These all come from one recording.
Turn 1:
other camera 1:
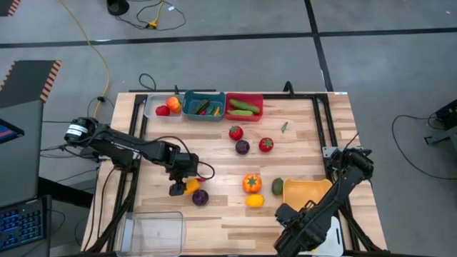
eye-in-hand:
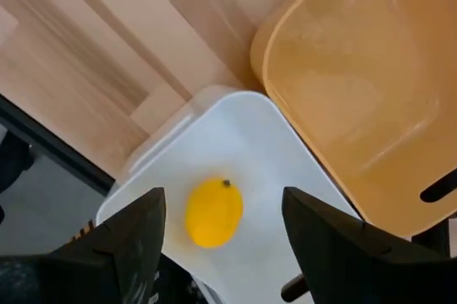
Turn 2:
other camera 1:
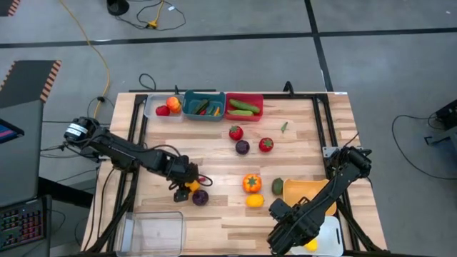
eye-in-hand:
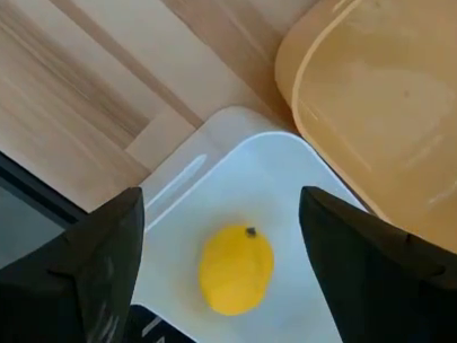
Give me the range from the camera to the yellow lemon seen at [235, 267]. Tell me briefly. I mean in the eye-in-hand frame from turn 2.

Somewhere near 24 cm.

